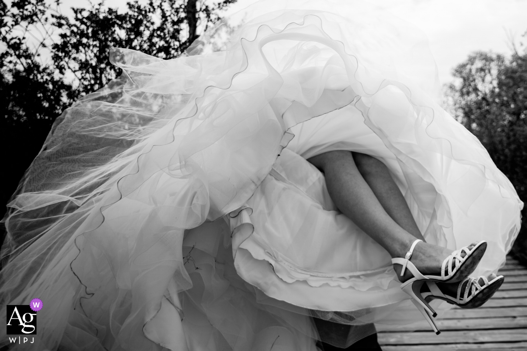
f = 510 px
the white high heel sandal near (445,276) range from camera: 114.6 cm.
